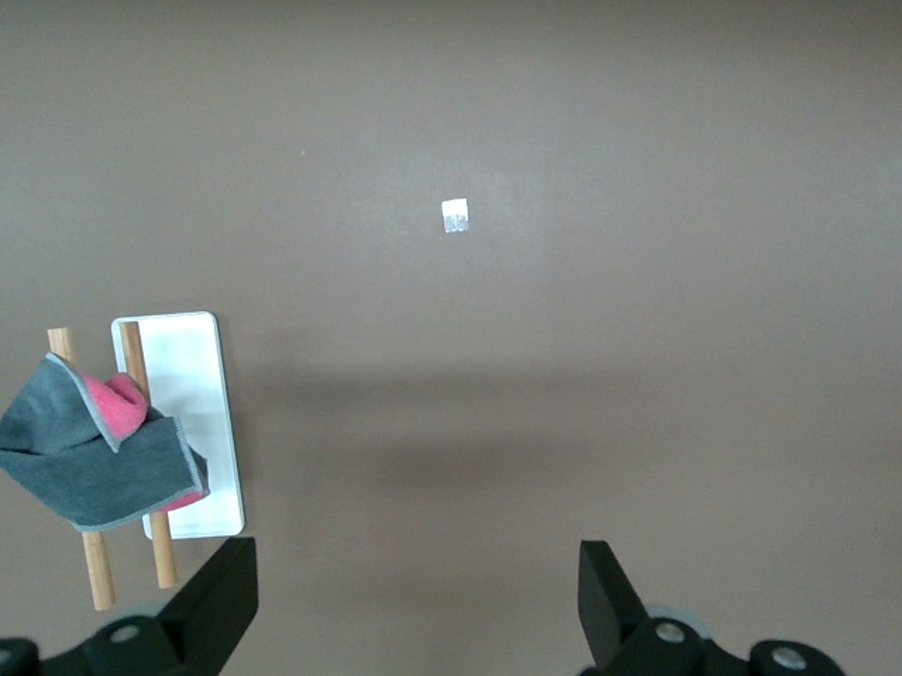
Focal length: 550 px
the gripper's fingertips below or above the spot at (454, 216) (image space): Below.
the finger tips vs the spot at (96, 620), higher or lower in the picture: Higher.
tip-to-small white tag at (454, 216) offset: Right by 0.9 cm, up by 15.5 cm and forward by 39.2 cm.
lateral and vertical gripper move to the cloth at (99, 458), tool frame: Left by 27.2 cm and down by 5.1 cm.
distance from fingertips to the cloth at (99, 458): 38.0 cm.
